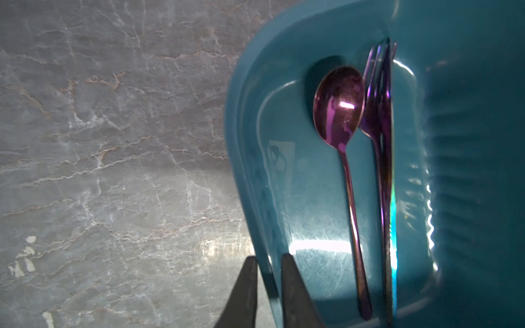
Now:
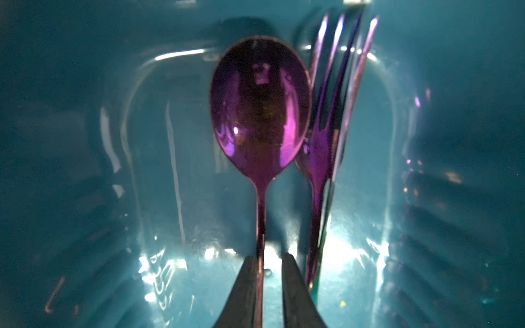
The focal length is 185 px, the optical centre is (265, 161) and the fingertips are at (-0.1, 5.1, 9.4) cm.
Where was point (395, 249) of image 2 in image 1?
[431, 168]
